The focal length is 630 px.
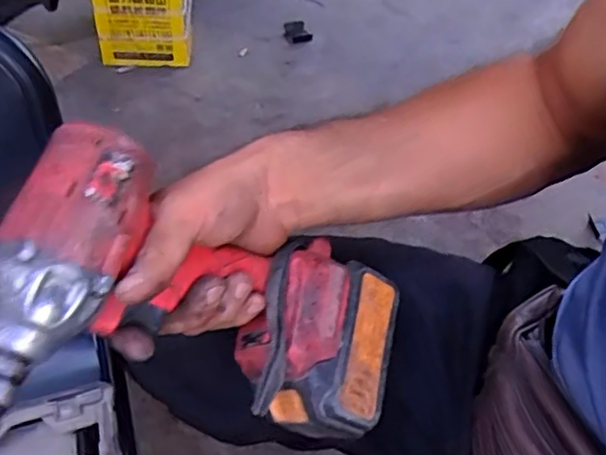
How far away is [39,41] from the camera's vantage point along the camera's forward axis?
1.49 m

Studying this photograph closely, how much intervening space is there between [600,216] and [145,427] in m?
0.87

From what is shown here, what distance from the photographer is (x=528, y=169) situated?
1.461 feet

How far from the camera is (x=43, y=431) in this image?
20.54 inches

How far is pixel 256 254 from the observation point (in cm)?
41.9

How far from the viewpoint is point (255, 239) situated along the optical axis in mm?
416

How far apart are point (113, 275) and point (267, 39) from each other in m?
1.40

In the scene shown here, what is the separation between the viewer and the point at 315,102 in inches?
56.69

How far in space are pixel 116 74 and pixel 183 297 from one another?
3.989 feet

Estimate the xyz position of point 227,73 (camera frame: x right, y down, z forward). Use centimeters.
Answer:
(-17.4, -35.7, 147.7)

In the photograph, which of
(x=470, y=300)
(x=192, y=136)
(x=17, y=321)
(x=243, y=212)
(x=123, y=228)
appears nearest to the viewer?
(x=17, y=321)

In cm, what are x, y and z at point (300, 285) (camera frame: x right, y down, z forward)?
(-0.1, 3.7, 41.3)

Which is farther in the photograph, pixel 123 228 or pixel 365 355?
pixel 365 355

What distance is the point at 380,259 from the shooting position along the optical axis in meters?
0.54

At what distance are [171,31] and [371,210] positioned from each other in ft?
3.81

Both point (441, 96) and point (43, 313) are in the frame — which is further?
point (441, 96)

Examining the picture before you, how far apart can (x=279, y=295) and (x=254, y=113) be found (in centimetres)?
102.3

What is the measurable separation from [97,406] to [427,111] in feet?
1.15

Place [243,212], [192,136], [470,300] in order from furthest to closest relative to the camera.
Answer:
[192,136], [470,300], [243,212]

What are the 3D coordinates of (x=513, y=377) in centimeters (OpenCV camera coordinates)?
(14.2, 10.0, 42.0)

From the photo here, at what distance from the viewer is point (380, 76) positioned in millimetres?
1569

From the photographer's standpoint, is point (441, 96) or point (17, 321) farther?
point (441, 96)

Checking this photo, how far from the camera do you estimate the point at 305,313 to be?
41.2 cm
